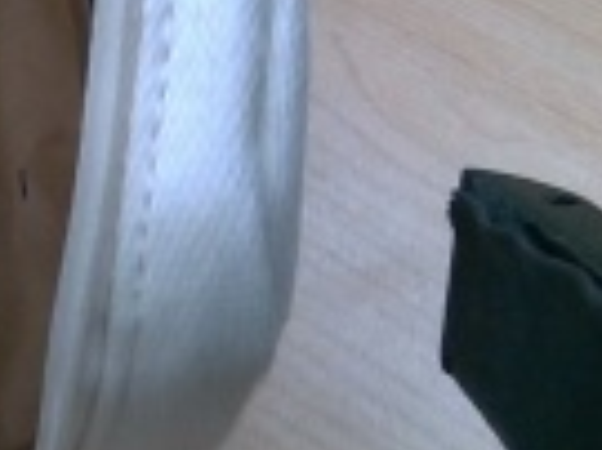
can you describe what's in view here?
a white, textured fabric item with a line of stitching runs down the left side, and a dark greenish-black object with a creased top edge sits at the lower right. both are seen against a pale surface with wood grain, and there's a strip of darker brown along the far left. the picture is a bit blurry.
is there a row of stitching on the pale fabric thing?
yes, a line of stitches runs along it.
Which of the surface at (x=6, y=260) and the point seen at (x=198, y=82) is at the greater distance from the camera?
The surface at (x=6, y=260).
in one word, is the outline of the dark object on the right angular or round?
angular
